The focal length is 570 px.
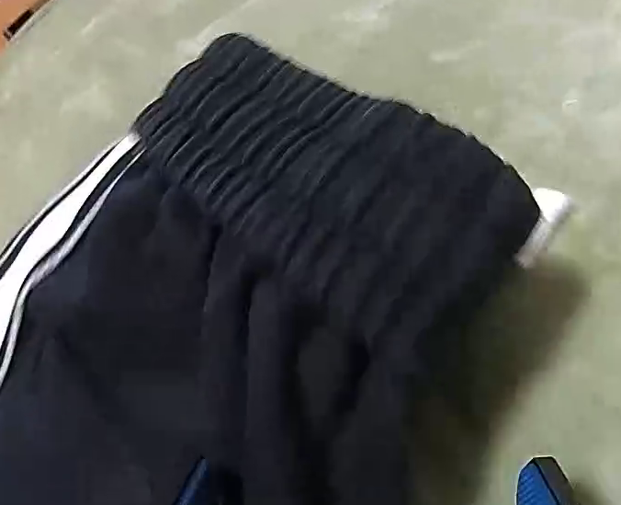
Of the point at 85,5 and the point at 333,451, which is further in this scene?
the point at 85,5

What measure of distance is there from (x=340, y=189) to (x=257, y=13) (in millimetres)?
302

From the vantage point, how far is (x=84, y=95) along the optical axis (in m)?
0.476

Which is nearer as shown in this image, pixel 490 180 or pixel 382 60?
pixel 490 180

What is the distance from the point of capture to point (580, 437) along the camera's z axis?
0.118 m

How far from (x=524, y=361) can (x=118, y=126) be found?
0.328m

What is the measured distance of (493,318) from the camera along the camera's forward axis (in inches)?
5.89

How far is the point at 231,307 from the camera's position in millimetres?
136

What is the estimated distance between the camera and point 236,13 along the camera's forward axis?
0.407 meters

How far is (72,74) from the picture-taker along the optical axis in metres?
0.551

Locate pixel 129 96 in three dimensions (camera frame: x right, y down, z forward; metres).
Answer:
(-0.137, -0.120, 0.405)

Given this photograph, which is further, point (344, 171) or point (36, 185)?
point (36, 185)

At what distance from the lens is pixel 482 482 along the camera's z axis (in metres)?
0.123

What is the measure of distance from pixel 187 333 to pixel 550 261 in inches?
4.03

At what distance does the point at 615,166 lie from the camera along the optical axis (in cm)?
15.9

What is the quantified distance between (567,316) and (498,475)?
46 mm

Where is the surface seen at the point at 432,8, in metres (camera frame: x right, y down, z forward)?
(0.060, -0.128, 0.272)

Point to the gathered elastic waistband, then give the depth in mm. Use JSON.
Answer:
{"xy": [328, 143], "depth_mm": 140}
